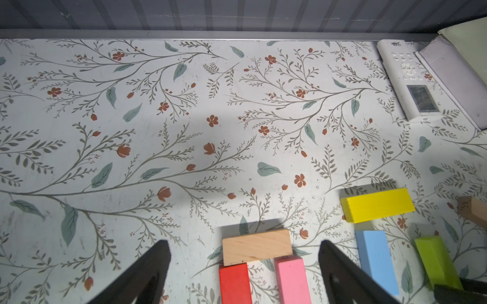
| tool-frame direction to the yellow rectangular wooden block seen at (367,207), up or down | down |
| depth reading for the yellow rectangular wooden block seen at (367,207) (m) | 0.212 |
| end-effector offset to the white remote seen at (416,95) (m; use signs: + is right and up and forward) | [+0.282, +0.038, +0.223] |
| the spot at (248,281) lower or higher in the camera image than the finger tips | lower |
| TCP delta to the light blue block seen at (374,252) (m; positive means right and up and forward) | [+0.150, -0.097, +0.063] |
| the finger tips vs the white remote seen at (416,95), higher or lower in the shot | lower |
